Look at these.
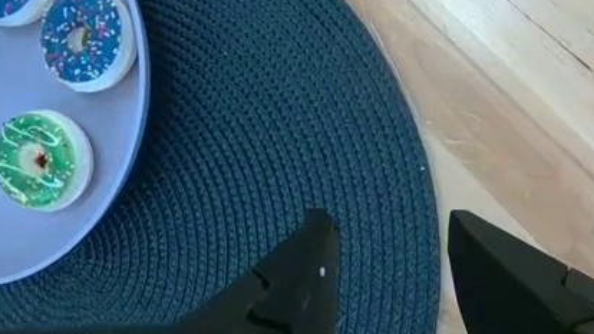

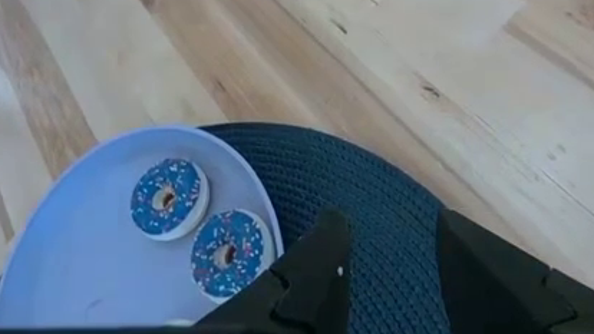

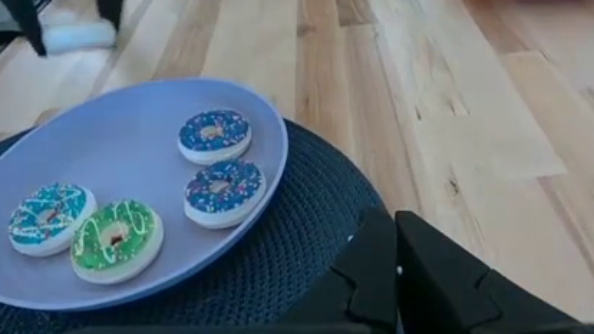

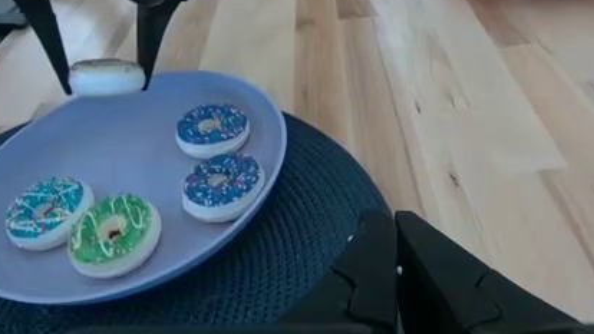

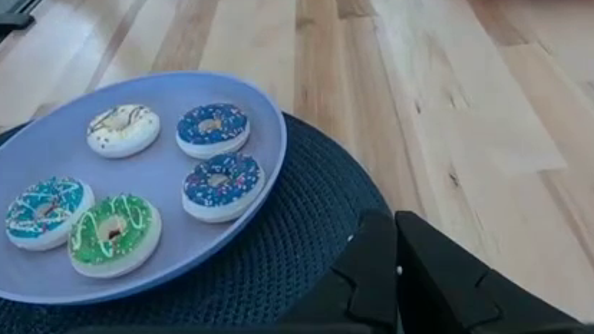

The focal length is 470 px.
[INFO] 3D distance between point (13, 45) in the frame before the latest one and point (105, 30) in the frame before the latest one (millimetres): 96
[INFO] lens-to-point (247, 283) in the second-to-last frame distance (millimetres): 250
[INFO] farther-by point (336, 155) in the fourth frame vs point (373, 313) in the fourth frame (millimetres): 247
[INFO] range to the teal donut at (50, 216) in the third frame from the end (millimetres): 288
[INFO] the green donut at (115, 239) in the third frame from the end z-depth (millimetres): 267
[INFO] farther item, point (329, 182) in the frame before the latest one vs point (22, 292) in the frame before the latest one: point (329, 182) in the frame before the latest one
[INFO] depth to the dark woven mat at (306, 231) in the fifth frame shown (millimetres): 267
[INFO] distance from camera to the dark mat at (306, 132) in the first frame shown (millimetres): 212
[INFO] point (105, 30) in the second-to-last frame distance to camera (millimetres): 510
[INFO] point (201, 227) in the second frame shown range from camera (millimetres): 261
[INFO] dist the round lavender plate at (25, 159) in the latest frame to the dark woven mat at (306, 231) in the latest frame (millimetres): 201
